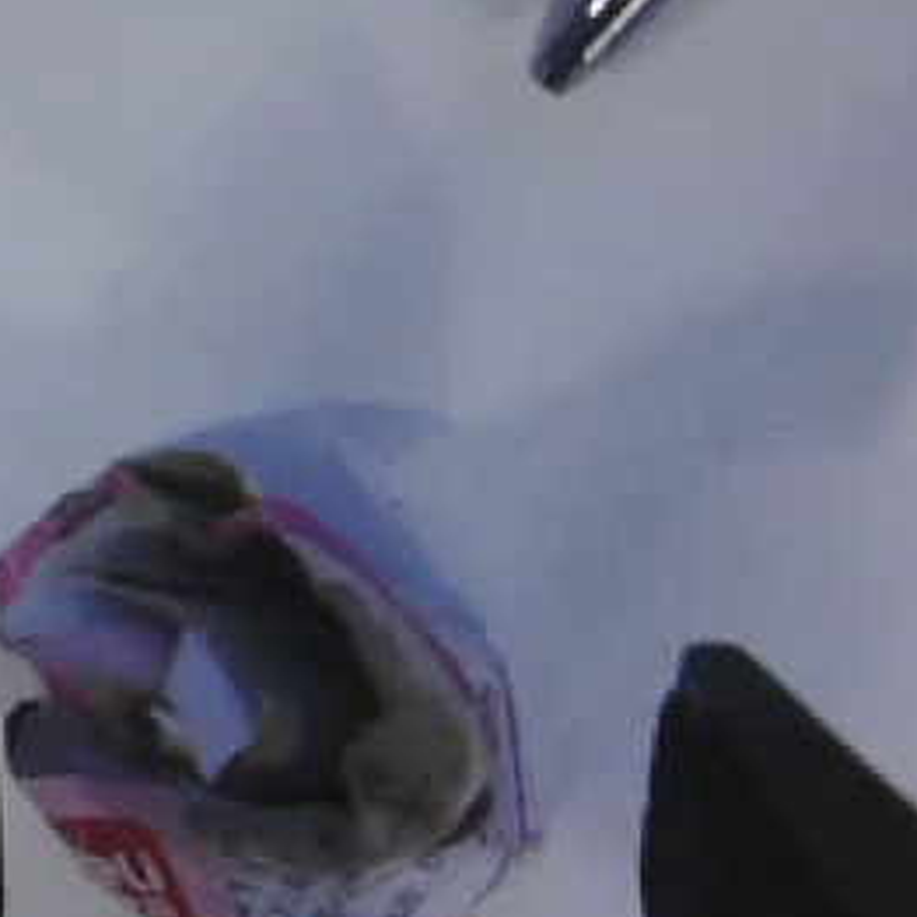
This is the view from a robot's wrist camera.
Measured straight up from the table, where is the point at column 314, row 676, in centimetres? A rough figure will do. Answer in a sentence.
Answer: Measured up from the table, the point at column 314, row 676 is at 2 centimetres.
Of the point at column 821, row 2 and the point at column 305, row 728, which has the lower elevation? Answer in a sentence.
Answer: Of the point at column 821, row 2 and the point at column 305, row 728, the point at column 821, row 2 is lower.
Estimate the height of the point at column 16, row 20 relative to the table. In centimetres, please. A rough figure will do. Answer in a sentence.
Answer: Measured up from the table, the point at column 16, row 20 is at 0 centimetres.
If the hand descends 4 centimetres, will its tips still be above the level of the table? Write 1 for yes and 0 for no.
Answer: 0
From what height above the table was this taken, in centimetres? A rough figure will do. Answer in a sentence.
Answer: The lens's height over the table is 13 centimetres.
